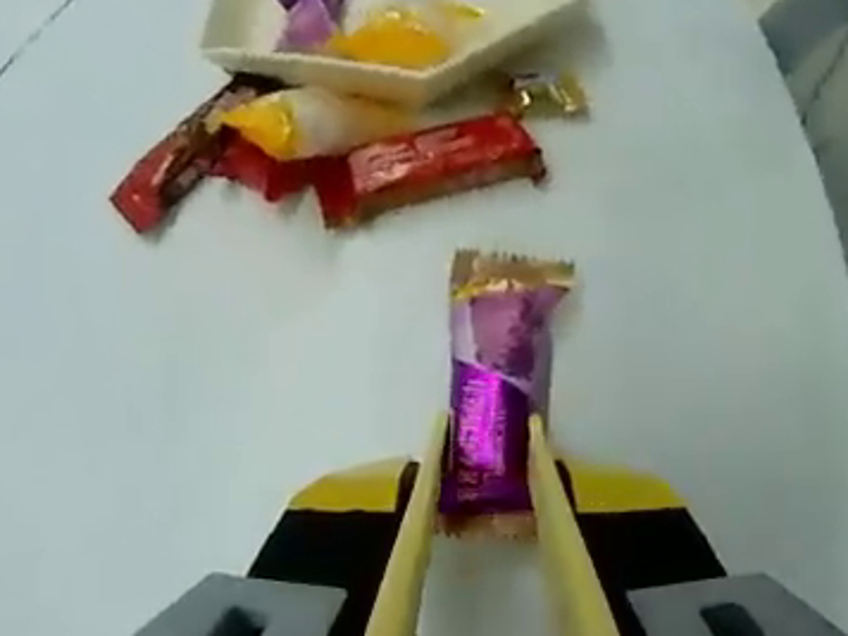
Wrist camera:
Query: With y pointing up, when moving the mouse from the brown-red wrapper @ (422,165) to the purple snack packet @ (506,296), is the vertical offset negative or positive?
Result: Negative.
Query: Suppose the image is rotated 180 degrees. Which of the brown-red wrapper or the purple snack packet @ (506,296) would end up nearer the top edge?
Result: The purple snack packet.
